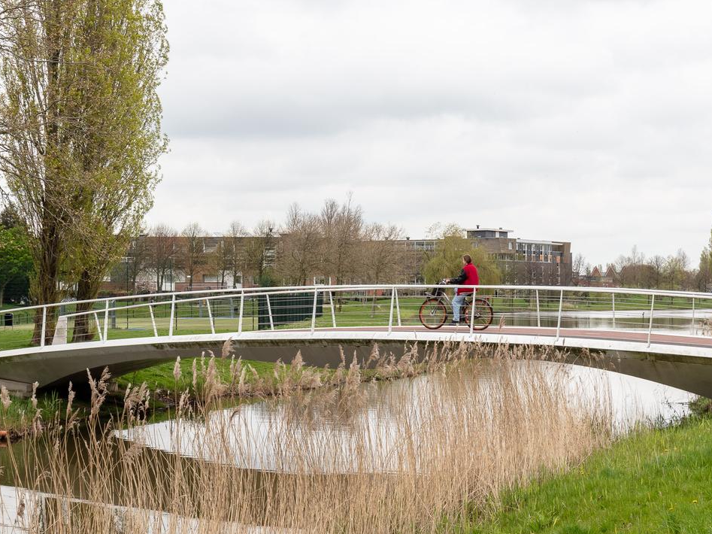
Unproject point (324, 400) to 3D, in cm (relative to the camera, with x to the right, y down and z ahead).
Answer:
(-35, 148, 981)

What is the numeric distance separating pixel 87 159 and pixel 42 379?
5.43 m

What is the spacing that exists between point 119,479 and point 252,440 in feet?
5.19

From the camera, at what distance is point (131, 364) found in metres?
21.5

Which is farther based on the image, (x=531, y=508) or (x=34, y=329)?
(x=34, y=329)

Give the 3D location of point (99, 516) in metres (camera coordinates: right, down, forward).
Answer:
(-1.99, 1.93, 6.81)

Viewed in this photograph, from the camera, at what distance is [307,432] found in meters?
9.18

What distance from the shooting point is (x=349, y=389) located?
32.2 ft

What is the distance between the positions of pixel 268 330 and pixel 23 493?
11.2 metres

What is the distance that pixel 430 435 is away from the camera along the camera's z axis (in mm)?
9845

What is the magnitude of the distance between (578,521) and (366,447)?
2.62m

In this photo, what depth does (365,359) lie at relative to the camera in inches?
816

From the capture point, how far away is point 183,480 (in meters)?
7.73

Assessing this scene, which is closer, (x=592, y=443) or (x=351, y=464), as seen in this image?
(x=351, y=464)

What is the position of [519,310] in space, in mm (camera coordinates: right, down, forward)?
(3335, 910, 18217)

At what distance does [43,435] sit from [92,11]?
10630mm

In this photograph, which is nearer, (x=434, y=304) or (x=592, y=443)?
(x=592, y=443)

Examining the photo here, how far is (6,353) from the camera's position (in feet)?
60.7

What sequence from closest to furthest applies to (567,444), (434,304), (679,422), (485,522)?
(485,522) < (567,444) < (679,422) < (434,304)

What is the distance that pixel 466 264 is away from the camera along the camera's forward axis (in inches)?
703

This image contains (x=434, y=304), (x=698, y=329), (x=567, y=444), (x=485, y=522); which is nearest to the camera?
(x=485, y=522)

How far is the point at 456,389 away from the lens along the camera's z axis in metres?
12.3

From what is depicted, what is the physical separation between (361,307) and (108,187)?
693 centimetres
